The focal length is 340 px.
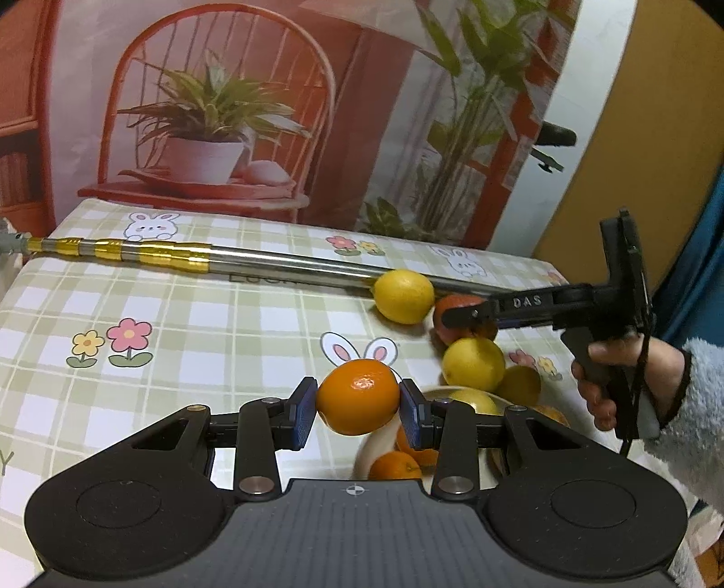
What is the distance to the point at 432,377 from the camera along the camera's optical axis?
0.989ft

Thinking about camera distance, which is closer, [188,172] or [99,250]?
[99,250]

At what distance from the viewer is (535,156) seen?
2.857ft

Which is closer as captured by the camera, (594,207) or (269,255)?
(269,255)

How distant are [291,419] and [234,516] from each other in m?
0.056

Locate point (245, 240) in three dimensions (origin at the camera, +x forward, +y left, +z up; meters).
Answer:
(0.391, 0.134, 0.078)

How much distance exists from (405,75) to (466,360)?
52.3 cm

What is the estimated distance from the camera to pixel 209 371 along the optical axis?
236mm

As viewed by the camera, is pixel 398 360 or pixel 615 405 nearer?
pixel 615 405

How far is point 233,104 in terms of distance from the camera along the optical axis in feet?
1.518

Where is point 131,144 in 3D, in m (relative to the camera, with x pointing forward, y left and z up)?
(0.439, 0.387, 0.277)

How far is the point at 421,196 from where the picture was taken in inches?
27.50

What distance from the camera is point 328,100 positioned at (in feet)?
1.672

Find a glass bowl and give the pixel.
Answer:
[362,457]

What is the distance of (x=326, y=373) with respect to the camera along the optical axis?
0.271 meters

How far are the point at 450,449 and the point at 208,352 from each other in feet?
0.733

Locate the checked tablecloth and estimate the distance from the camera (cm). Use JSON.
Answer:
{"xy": [181, 326], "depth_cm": 26.0}

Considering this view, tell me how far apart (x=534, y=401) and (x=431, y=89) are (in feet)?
1.866

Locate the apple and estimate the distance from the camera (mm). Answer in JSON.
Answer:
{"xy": [446, 329], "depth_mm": 307}

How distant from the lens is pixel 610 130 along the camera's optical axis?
489 millimetres

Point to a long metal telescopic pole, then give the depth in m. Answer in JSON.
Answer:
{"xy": [281, 267], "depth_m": 0.333}
